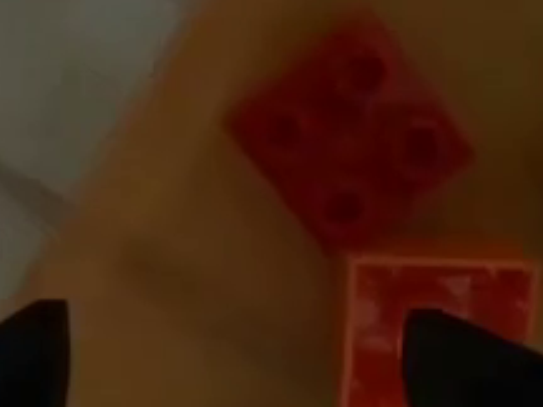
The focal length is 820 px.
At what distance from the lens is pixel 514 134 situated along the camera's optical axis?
162mm

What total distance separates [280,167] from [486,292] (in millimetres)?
41

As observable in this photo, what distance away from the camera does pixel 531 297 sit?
0.470ft

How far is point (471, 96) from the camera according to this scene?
16.1 cm

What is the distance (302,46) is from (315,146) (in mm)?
23

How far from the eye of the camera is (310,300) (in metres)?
0.168

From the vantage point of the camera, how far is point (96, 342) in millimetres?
169

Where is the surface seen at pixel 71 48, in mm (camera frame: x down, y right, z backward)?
(-31, -40, -157)

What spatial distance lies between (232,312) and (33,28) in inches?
2.75

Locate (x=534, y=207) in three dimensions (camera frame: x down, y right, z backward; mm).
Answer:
(1, 50, -165)

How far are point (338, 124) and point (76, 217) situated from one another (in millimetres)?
57

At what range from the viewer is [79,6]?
0.156 metres

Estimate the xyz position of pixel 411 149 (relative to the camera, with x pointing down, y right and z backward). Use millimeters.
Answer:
(-9, 24, -146)

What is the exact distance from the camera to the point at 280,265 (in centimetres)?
16.7

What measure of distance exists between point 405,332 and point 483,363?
2.1 cm

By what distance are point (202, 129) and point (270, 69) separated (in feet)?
0.058

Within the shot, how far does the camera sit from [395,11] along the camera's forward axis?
157 millimetres

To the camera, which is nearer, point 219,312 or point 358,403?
point 358,403

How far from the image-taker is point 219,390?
172mm
